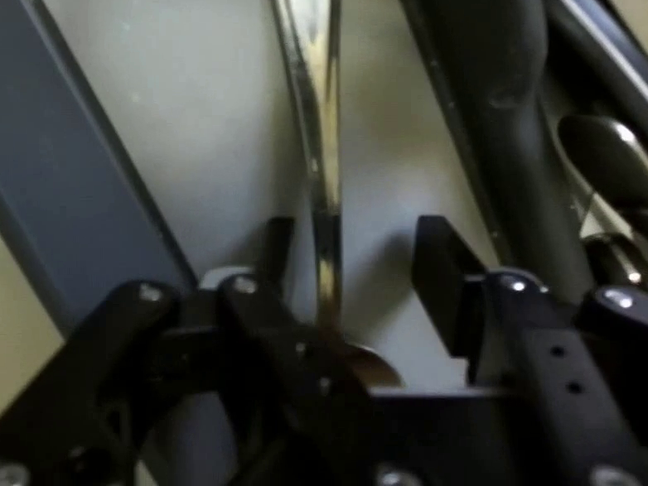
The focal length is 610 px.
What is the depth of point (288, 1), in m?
0.15
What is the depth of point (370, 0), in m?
0.16
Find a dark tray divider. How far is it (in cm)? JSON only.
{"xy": [471, 55], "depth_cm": 15.0}
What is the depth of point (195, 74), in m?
0.16
